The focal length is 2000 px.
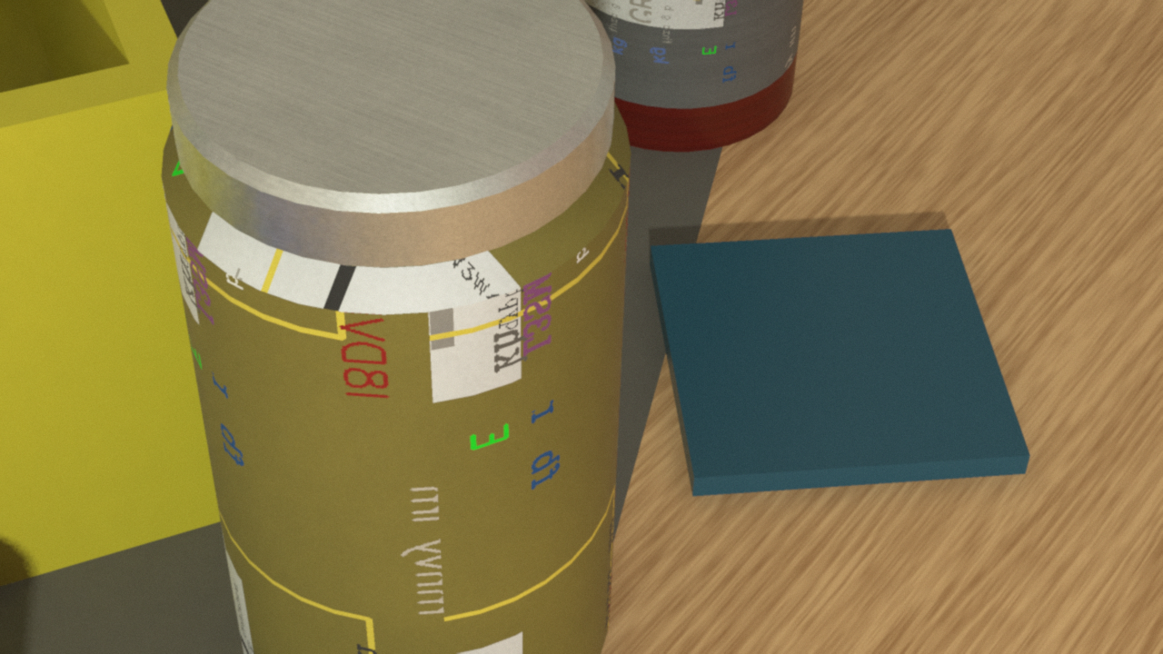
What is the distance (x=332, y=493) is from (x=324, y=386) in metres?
0.027

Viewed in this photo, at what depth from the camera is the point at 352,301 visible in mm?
307

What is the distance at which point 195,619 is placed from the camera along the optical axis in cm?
42.5

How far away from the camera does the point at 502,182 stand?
0.986 feet

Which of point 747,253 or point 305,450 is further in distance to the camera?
point 747,253

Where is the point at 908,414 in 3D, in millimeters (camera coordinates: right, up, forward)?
(76, -20, 462)

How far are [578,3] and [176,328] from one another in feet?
0.390

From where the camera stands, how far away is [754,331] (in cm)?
48.0

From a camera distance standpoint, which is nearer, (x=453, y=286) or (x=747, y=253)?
(x=453, y=286)

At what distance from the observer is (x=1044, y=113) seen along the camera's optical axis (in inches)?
21.76

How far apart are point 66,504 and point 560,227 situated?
0.518ft

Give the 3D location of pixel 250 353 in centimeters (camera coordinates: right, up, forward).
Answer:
(-5.4, -0.4, 32.4)

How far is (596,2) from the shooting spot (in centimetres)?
51.3

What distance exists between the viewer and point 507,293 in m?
0.311

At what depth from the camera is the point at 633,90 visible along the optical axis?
52.6cm

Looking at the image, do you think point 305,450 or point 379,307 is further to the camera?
point 305,450

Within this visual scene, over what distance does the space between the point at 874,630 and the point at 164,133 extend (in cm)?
18.1
